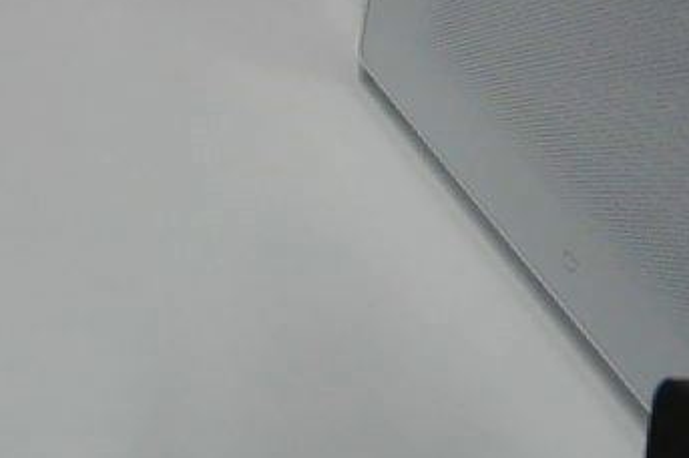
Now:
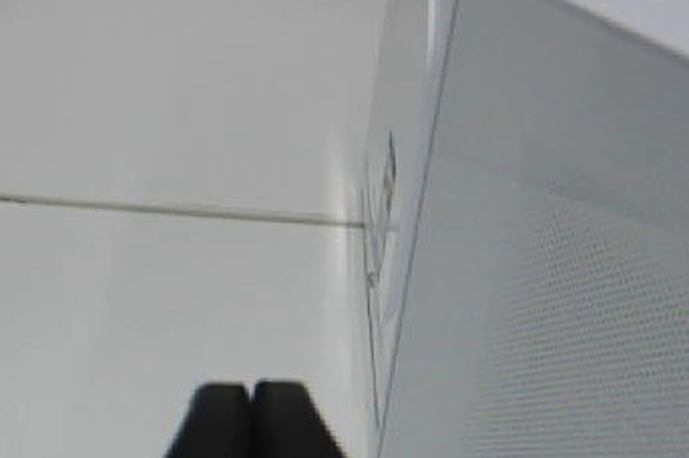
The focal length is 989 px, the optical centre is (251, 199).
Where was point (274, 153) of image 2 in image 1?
out of view
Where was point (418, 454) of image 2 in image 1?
[395, 9]
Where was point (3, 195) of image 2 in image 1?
out of view
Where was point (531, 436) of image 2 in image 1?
out of view
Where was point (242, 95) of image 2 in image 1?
out of view
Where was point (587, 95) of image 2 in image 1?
out of view
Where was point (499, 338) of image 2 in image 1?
out of view
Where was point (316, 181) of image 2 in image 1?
out of view
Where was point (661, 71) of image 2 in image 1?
out of view
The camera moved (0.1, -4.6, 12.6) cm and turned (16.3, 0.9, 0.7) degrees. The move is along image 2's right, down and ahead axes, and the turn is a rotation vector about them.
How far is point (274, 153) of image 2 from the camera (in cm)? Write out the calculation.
In image 1: out of view, so can't triangulate
Depth by eye: about 69.7 cm
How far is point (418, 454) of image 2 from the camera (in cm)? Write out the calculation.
In image 1: (395, 9)
Lens distortion: small
With the camera's turn undone = (395, 9) rotated by (-16.3, -0.9, -0.7) degrees = (377, 291)
Disparity in y = 291 - 454 = -163 px
Pixels from centre = 291 - 199 = 92 px
Depth = (focal length * move down - pixels from centre * move ahead) / disparity = (989 * (-4.6) - 92 * 12.6) / (-163) = (-4549.4 - 1159.2) / (-163) = -5708.6 / (-163) = 35.0 cm
